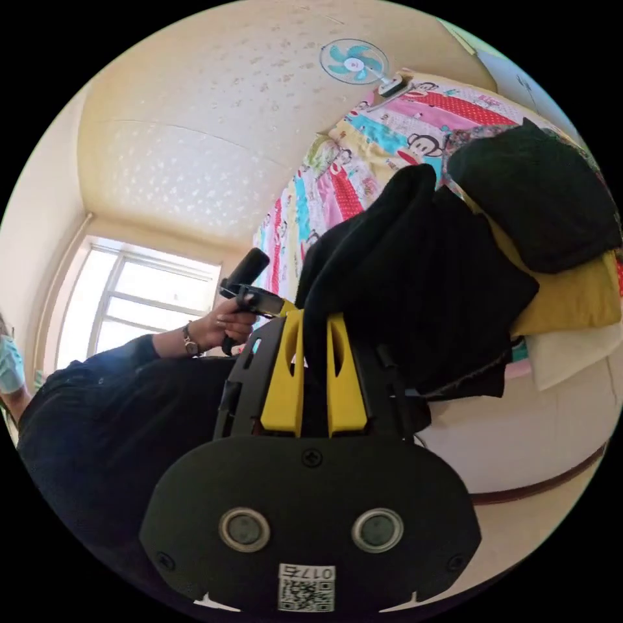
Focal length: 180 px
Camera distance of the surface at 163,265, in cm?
181.1

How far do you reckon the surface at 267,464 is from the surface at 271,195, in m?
1.972

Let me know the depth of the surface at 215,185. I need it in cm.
133.4

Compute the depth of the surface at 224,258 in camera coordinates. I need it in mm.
2242

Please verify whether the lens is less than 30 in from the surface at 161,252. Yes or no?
no

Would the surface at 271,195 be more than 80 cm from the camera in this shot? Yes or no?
yes

